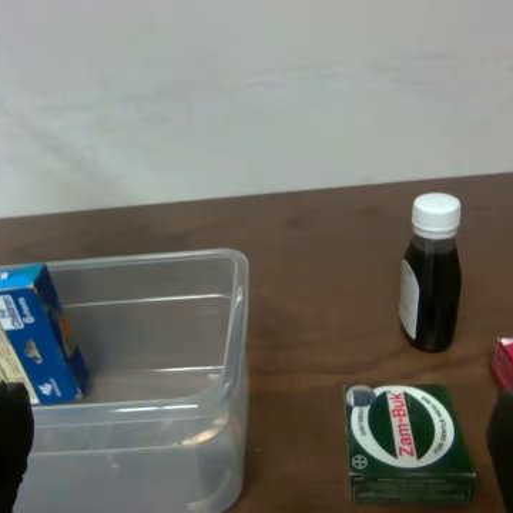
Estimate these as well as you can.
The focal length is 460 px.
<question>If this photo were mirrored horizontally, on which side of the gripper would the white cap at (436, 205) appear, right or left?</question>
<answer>left</answer>
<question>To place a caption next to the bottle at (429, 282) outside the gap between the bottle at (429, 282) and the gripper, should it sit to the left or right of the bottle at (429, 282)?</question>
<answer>right</answer>
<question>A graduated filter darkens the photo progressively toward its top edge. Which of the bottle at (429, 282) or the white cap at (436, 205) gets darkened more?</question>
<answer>the white cap</answer>
